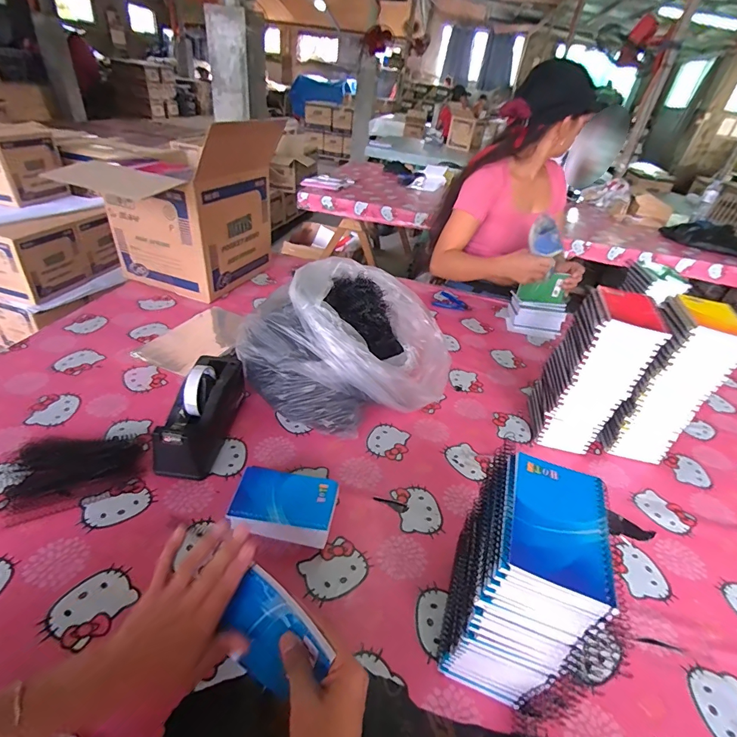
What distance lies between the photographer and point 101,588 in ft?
1.580

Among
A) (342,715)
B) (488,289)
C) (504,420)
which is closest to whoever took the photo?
(342,715)

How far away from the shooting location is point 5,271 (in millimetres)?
1841

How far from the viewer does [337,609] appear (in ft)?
1.597

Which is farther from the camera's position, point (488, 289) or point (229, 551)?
point (488, 289)

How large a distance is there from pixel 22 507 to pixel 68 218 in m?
2.033

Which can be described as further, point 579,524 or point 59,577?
point 59,577

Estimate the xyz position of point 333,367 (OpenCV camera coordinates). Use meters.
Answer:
(-0.062, -0.003, 0.703)

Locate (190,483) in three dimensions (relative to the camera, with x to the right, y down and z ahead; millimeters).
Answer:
(-273, 177, 613)

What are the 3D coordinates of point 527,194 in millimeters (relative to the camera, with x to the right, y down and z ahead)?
(468, -513, 1178)

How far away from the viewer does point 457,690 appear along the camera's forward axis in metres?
0.435

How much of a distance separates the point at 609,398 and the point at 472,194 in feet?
2.501

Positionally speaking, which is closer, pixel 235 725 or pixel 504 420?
pixel 235 725

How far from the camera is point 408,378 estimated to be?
72.8 cm

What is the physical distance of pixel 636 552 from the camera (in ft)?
1.947

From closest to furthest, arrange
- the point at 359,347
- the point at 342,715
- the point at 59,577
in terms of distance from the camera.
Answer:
the point at 342,715, the point at 59,577, the point at 359,347

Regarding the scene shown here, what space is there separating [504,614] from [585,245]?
2166 mm

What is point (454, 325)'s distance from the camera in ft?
3.664

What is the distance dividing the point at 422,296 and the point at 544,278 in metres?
0.350

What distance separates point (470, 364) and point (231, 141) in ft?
2.506

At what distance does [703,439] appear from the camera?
2.760 feet

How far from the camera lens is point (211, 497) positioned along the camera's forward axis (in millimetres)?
598

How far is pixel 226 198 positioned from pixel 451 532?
3.074 ft
